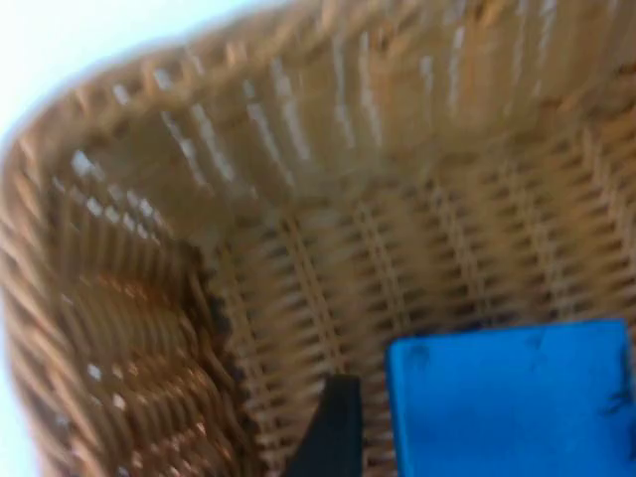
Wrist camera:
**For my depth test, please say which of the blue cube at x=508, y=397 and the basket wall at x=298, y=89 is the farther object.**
basket wall

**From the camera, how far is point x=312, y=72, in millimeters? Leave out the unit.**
148

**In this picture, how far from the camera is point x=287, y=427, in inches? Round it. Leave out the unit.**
7

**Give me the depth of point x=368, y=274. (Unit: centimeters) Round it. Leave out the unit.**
19

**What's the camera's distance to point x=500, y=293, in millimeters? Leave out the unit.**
183

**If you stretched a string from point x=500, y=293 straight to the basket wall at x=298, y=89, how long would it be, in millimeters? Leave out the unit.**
85

